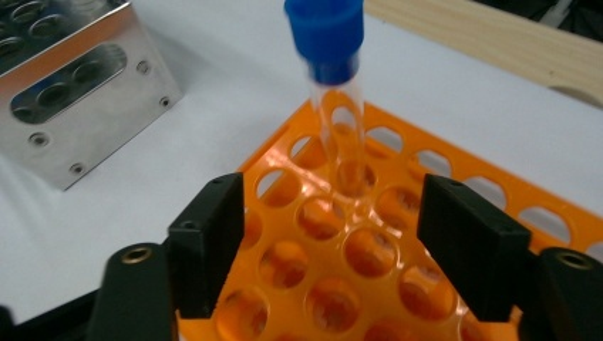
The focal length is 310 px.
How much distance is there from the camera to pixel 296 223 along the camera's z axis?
0.394ft

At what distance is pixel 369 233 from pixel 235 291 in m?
0.053

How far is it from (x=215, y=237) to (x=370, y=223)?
0.066m

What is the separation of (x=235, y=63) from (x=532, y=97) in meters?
0.211

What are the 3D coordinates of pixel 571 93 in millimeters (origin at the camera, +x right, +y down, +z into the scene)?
(197, -57, 224)

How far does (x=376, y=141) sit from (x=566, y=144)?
129 millimetres

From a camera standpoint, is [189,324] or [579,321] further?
[189,324]

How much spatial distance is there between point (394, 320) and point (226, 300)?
0.057m

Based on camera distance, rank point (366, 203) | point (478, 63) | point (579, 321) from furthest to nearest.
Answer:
point (478, 63), point (366, 203), point (579, 321)

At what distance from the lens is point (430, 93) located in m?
0.210

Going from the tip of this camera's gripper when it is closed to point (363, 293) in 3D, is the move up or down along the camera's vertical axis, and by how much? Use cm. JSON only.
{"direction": "down", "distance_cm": 3.6}

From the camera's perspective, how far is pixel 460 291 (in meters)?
0.075

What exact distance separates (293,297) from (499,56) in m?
0.258

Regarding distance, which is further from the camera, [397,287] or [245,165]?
[245,165]

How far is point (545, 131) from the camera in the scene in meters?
0.186

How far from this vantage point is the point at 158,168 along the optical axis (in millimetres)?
200

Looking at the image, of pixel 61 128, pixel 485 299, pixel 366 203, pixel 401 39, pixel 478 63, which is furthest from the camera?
pixel 401 39

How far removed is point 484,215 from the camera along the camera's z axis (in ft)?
0.228

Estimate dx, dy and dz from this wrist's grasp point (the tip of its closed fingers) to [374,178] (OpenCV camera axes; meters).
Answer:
(0.022, -0.003, 0.016)

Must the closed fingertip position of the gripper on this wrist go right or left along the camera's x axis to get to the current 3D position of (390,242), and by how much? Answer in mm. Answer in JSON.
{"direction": "right", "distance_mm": 24}

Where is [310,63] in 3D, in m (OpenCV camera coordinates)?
(0.002, -0.024, 0.070)

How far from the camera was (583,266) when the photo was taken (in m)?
0.059

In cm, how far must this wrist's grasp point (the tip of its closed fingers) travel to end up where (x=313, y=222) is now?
1.7

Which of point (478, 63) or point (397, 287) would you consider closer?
point (397, 287)

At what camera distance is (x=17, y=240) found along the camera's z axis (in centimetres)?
18.3

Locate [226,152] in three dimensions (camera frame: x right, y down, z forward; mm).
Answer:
(-48, -11, 201)

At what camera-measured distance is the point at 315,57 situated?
6.8 centimetres
